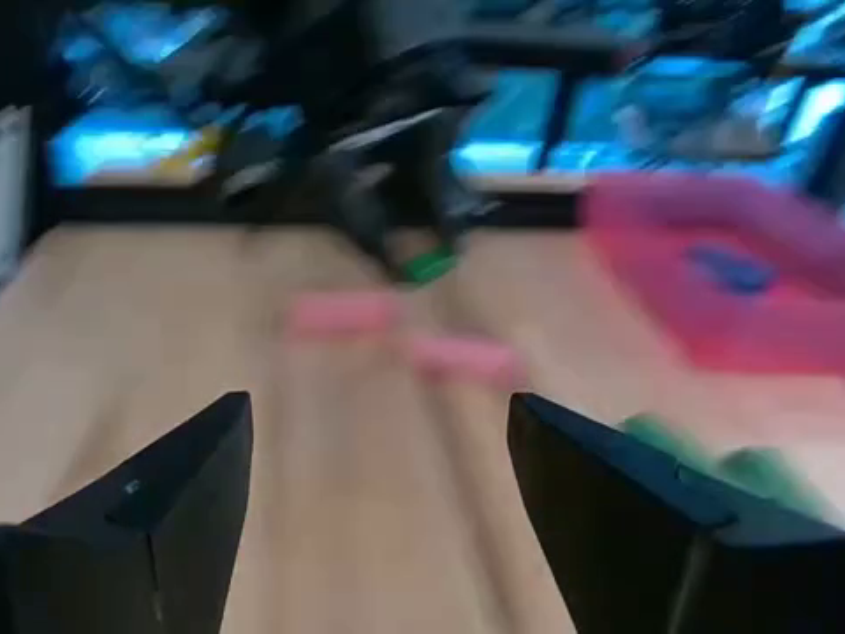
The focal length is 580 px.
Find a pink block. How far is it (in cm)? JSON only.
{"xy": [338, 314], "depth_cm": 45.2}
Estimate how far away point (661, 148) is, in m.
3.156
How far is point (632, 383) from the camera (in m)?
0.399
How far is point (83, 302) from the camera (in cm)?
44.8
